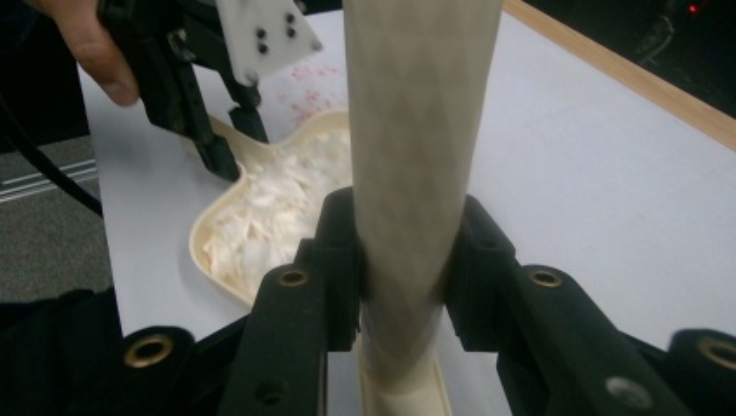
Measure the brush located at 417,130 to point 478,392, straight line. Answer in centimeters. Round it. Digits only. 18
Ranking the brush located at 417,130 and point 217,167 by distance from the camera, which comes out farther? point 217,167
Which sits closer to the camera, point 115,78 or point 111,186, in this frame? point 115,78
